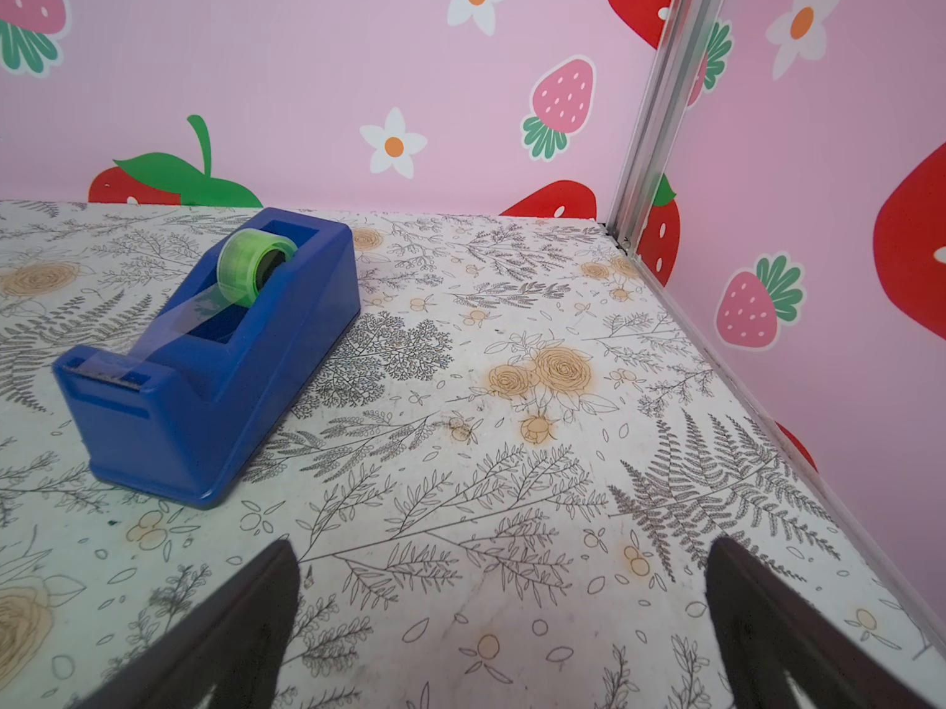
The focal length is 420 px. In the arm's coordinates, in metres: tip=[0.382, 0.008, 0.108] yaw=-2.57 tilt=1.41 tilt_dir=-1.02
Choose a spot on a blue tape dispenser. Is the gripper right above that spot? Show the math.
Blue tape dispenser: pixel (209, 356)
Spot straight below the gripper: (463, 705)
Error right in the picture ≈ -0.126 m
Error up in the picture ≈ 0.100 m
Picture right, in the arm's axes = (cos(yaw), sin(yaw)) = (cos(-2.57), sin(-2.57)) = (-0.841, -0.541)
Picture up, in the arm's axes = (-sin(yaw), cos(yaw)) = (0.541, -0.841)
Move = error right × picture right + error up × picture up = -0.126 × (-0.841, -0.541) + 0.100 × (0.541, -0.841) = (0.160, -0.016) m
New position = tip + move = (0.382, 0.008) + (0.160, -0.016) = (0.542, -0.008) m
Distance to move = √(0.160² + (-0.016)²) = 0.161 m
Lined up (within 0.02 m)? 0.161 ≥ 0.02, so no
